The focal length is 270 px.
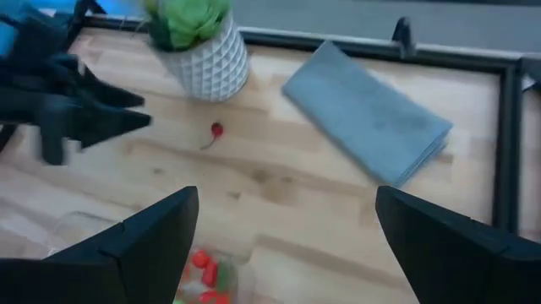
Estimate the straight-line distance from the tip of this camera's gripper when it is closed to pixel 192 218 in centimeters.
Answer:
4.0

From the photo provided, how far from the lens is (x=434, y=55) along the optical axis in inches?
16.73

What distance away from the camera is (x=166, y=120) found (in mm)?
500

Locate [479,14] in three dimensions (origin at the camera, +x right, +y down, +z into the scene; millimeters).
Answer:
(1097, -714, 1425)

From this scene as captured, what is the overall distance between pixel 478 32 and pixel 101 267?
72.23 inches

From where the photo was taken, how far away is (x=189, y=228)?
95 mm

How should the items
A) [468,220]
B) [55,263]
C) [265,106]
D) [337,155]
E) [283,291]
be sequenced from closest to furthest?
[55,263]
[468,220]
[283,291]
[337,155]
[265,106]

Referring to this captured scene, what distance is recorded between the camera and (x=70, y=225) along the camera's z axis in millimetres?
460

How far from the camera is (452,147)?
0.38 m

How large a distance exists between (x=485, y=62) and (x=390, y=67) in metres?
0.13

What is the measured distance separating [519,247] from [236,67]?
432 mm

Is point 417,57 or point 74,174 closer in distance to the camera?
point 417,57

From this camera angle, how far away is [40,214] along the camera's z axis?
481 millimetres

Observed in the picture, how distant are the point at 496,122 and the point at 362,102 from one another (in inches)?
7.23

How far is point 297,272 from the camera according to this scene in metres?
0.36

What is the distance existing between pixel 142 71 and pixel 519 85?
63.4 centimetres

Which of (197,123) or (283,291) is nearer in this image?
(283,291)

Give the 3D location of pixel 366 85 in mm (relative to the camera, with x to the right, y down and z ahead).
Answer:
(152, -103, 432)

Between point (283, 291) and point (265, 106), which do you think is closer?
point (283, 291)

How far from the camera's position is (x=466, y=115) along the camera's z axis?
394mm

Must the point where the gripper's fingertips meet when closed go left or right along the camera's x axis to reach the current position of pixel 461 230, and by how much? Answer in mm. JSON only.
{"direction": "right", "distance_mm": 38}

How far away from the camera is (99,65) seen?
59.3 cm

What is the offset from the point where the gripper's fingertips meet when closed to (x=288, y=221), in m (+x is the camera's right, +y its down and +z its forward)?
(0.016, 0.081, 0.281)

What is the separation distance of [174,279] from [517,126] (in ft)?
1.50

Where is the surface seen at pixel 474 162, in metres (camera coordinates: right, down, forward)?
(0.276, 0.015, 0.368)

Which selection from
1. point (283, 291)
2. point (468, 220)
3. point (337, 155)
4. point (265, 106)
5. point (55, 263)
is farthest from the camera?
point (265, 106)

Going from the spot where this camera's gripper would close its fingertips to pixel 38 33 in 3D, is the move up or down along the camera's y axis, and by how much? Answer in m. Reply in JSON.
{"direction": "up", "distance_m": 0.127}
